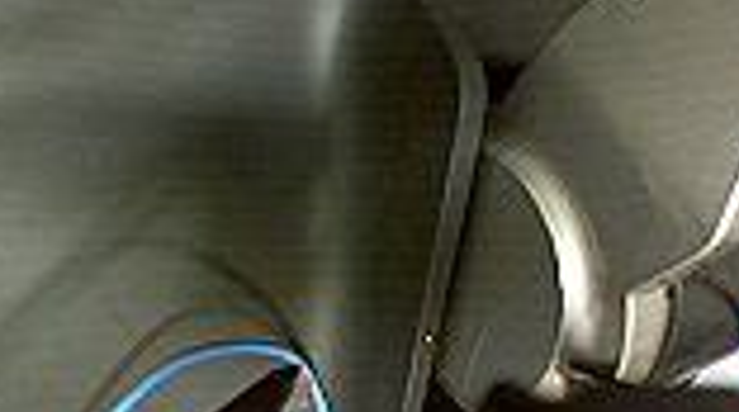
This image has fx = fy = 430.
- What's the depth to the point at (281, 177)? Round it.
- Roughly 16 centimeters.
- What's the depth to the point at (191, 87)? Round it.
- Roughly 14 centimeters.
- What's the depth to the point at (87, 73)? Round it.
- Roughly 12 centimeters.
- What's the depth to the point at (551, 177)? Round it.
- Roughly 13 centimeters.
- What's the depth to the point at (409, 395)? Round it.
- Roughly 17 centimeters.
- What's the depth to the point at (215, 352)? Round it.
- Roughly 15 centimeters.
